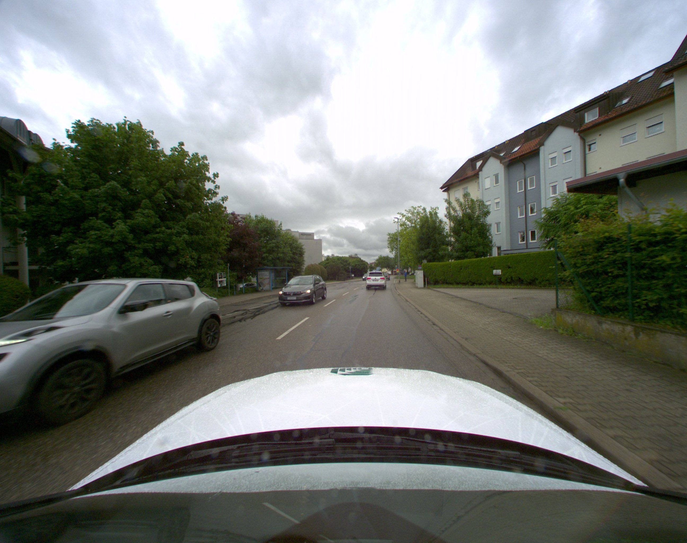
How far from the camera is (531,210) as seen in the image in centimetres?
2731

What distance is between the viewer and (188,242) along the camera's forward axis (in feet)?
40.9

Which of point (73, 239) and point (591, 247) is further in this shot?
point (73, 239)

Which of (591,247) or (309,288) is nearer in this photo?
(591,247)

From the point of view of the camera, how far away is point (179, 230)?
11616 mm

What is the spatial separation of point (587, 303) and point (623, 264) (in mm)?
975

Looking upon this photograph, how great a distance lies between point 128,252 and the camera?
10.5 metres

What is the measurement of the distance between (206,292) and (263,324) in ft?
8.34

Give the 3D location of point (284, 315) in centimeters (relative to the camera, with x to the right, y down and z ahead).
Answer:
(-235, 168, 953)

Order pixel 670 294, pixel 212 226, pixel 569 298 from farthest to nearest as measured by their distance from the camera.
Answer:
1. pixel 212 226
2. pixel 569 298
3. pixel 670 294

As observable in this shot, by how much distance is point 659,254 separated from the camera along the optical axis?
379 cm

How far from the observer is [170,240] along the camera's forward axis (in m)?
12.0

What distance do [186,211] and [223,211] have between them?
9.36 feet

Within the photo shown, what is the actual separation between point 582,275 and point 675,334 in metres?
2.31

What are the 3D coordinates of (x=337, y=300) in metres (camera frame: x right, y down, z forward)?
(-0.64, 1.68, 14.65)

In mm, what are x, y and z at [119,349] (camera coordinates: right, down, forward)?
(-3051, 1043, 3421)

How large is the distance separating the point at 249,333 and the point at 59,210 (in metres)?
10.2

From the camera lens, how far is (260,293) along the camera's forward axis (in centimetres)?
2282

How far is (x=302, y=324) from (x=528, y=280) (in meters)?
14.5

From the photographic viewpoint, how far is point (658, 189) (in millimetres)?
6963

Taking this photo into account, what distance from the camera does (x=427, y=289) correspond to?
19756 mm

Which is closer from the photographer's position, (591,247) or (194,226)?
(591,247)

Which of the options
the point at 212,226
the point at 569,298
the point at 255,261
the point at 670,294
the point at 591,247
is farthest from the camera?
the point at 255,261
